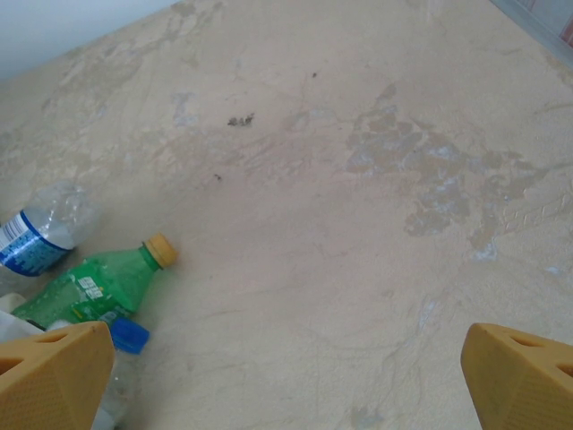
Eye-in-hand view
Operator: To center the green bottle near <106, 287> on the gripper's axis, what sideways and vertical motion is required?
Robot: The alignment correction needed for the green bottle near <106, 287> in the gripper frame is 149 mm left and 111 mm down.
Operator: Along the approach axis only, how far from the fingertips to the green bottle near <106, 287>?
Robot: In the pointing direction, the distance still to close between the jaws and the green bottle near <106, 287> is 159 mm.
